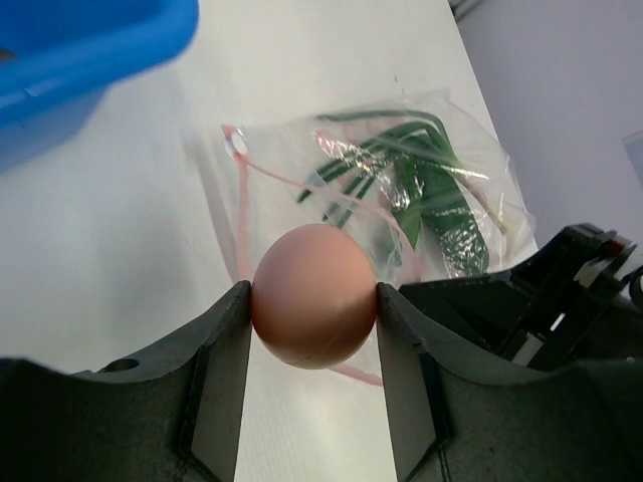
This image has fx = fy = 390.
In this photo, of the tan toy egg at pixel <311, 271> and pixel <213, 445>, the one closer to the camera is pixel <213, 445>.
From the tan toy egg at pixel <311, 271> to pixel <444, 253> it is 308 mm.
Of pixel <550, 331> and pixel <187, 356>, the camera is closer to pixel <187, 356>.
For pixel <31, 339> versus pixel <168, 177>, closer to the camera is pixel <31, 339>.
